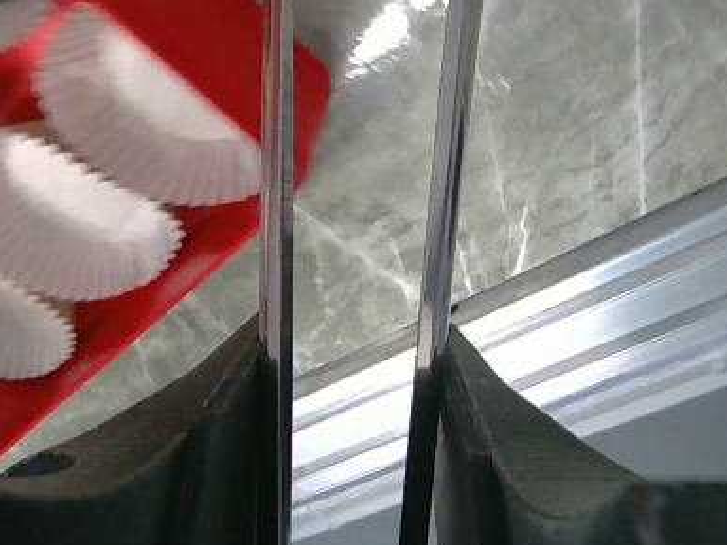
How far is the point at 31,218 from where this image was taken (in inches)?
11.44

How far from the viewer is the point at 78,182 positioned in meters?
0.28

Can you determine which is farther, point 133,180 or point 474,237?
point 474,237

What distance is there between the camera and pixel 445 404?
108 millimetres

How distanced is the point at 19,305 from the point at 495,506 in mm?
301

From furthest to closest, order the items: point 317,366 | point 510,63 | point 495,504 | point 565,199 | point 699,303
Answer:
point 317,366 > point 699,303 > point 565,199 > point 510,63 > point 495,504

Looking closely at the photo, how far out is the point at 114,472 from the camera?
0.243 feet

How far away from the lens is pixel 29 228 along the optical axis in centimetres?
28.9

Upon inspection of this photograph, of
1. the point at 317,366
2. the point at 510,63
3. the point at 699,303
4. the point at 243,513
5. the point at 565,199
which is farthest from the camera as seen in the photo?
the point at 317,366

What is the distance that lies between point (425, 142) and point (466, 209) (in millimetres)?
32

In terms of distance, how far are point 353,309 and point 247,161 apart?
89 millimetres

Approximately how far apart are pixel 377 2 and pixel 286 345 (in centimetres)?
13.7

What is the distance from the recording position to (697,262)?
0.928ft

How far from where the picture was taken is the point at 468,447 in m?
0.09

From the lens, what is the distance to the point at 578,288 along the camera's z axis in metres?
0.30

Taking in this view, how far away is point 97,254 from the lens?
0.969 feet

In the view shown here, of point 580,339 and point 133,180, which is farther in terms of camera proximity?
point 580,339

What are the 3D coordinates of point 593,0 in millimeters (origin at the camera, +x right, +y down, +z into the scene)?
(72, -85, 226)

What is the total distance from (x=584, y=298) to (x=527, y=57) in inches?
4.20

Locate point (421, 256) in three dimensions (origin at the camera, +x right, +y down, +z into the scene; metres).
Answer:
(0.023, -0.007, 0.295)

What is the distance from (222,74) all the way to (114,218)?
118mm

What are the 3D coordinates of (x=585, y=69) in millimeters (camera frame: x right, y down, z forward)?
(74, -67, 240)

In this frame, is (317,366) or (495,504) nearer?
(495,504)
